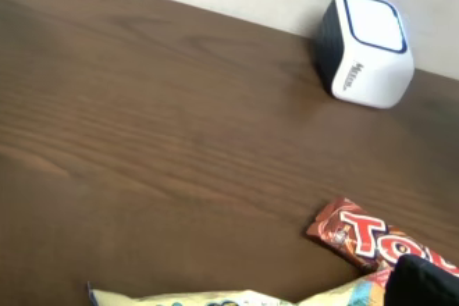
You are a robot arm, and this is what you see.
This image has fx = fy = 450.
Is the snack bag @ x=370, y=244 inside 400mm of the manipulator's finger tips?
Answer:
yes
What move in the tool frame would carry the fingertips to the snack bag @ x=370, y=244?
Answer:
143mm to the right, then 145mm down, then 176mm forward
